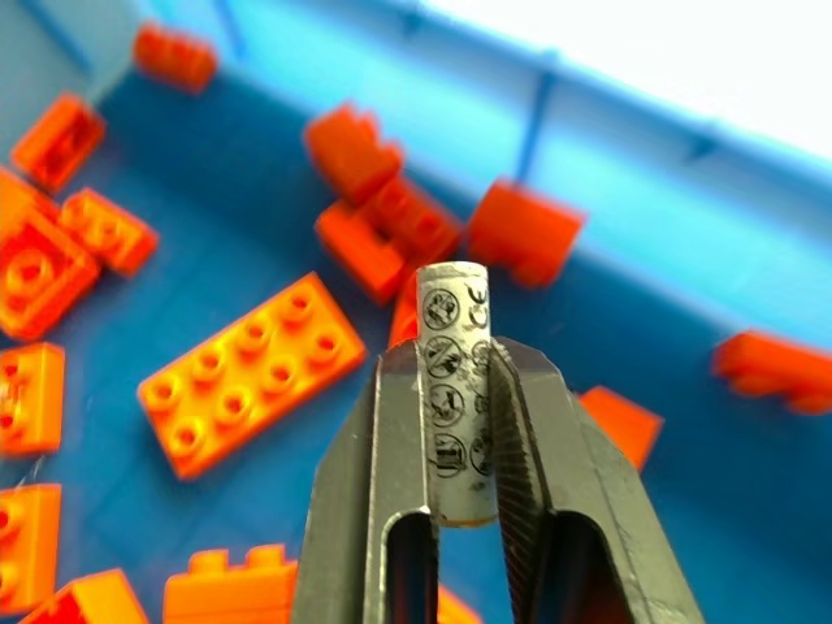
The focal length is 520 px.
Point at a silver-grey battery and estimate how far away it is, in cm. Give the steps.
Location: (455, 315)
Opposite edges: (452, 263), (460, 525)
Size in pixels = √((460 - 452)² + (525 - 263)²) = 262 px
Real size ≈ 4.7 cm
Distance from the camera = focal length × real size / size in pixels = 520 × 4.7 / 262 = 9.3 cm
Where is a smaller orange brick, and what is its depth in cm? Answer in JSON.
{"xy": [633, 428], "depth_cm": 14.1}
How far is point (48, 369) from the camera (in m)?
0.167
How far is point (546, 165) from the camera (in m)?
0.157
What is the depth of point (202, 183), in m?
0.195
